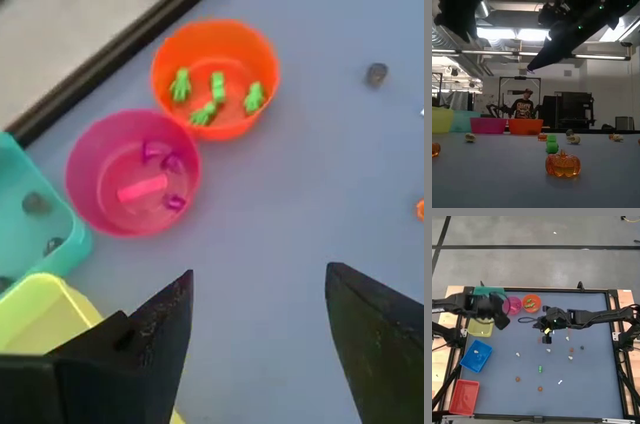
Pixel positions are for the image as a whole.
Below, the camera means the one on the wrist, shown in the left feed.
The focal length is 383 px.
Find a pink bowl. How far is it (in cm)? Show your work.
Location: (133, 174)
Edge pixels: (65, 173), (200, 173)
Apparent size = 200 - 65 = 135 px
Physical size ~ 11.9 cm
Distance = focal length * physical size / apparent size = 383 * 11.9 / 135 = 33.8 cm
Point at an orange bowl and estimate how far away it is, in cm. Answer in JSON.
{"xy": [214, 76], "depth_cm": 38.1}
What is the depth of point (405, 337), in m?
0.07
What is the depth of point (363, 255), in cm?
34.1
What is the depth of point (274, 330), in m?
0.33
